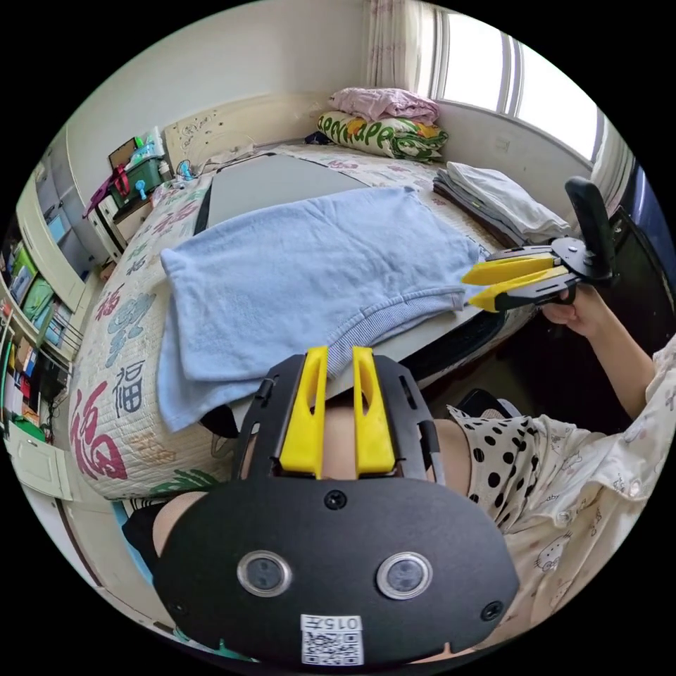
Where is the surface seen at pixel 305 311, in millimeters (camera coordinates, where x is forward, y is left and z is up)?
(315, 55, 53)

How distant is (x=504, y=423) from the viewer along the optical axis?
10.32 inches

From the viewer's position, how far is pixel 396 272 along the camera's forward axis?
0.364m

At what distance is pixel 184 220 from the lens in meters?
0.613

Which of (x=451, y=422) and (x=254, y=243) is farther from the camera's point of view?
(x=254, y=243)

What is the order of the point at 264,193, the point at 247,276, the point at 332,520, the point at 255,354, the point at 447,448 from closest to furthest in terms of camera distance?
the point at 332,520 < the point at 447,448 < the point at 255,354 < the point at 247,276 < the point at 264,193

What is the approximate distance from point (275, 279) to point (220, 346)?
16.0 centimetres

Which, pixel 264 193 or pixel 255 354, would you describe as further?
pixel 264 193

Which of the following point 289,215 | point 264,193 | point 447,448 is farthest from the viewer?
point 264,193

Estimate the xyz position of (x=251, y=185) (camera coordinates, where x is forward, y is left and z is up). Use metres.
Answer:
(0.691, 0.411, 0.741)

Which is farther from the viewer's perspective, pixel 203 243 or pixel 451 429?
pixel 203 243

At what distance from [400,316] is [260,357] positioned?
21.7 cm

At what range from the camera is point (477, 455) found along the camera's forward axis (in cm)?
20.5

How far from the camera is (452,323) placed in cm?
30.1

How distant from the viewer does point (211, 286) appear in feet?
1.127

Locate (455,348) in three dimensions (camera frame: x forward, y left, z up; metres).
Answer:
(0.345, -0.226, -0.009)

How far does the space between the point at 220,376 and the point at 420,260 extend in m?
0.438

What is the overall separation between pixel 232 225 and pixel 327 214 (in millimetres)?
257

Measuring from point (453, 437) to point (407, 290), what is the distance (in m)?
0.256

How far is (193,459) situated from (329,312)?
15.57 inches

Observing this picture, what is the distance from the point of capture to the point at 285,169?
813 mm

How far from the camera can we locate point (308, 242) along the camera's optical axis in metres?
0.408

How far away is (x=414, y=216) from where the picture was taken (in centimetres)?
48.5
